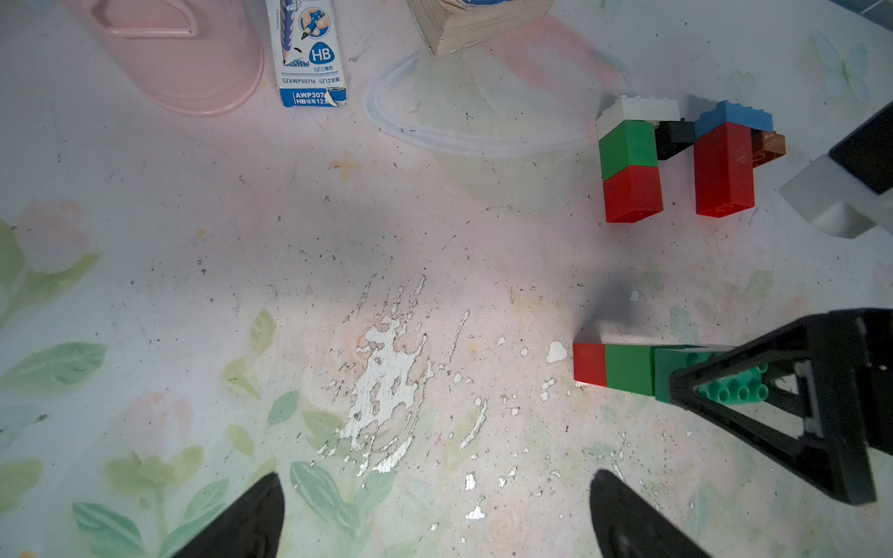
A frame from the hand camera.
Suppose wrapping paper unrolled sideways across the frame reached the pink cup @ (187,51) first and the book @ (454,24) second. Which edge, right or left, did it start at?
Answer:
Left.
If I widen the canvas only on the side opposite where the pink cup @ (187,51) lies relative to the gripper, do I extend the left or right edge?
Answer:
Right.
